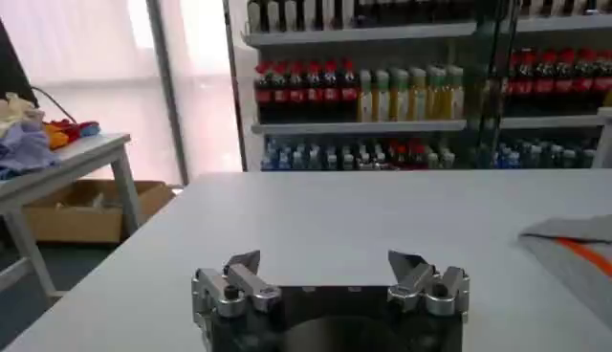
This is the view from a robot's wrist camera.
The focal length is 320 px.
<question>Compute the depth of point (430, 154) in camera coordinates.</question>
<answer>Around 136.5 centimeters.</answer>
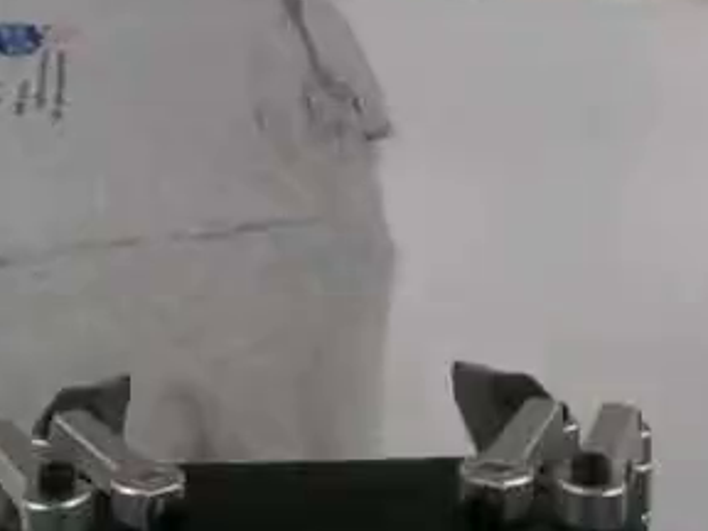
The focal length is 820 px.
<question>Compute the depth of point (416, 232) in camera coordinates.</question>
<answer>Around 35.8 centimeters.</answer>
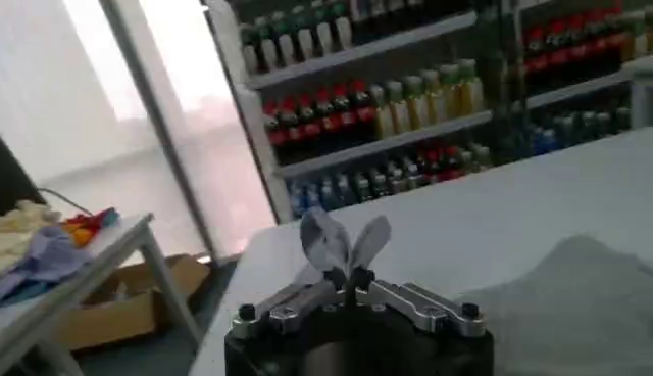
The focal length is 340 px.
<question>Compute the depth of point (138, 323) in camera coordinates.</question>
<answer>Around 178.3 centimeters.</answer>
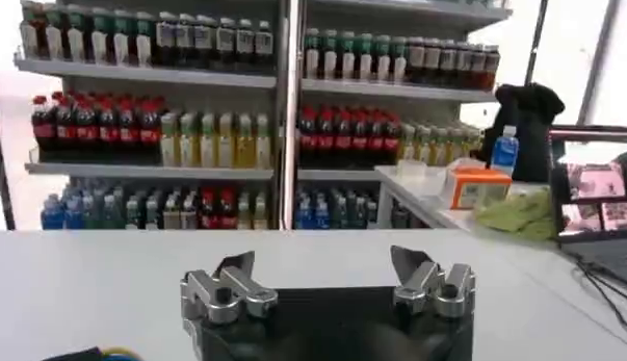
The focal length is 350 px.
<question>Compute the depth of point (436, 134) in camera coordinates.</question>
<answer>Around 150.0 centimeters.</answer>
